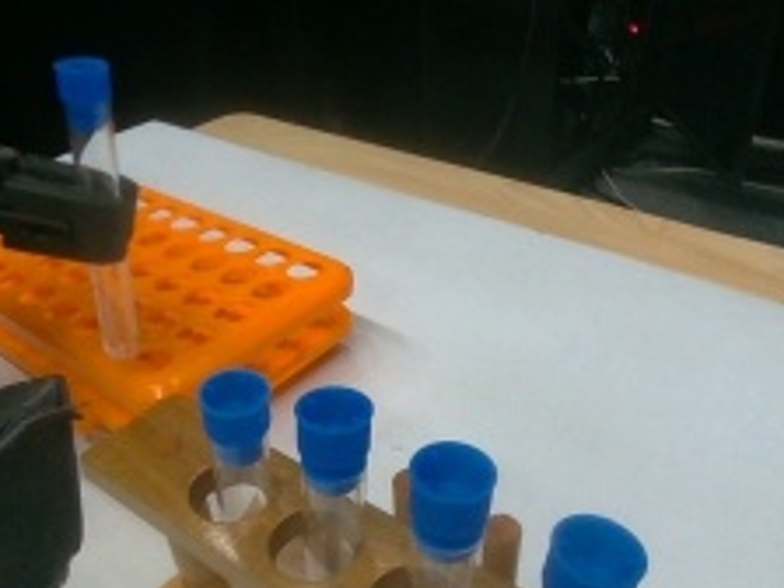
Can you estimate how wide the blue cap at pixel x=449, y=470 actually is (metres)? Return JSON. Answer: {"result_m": 0.014}
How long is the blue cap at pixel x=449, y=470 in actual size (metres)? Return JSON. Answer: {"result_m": 0.022}
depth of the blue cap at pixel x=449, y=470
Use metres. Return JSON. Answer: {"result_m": 0.146}
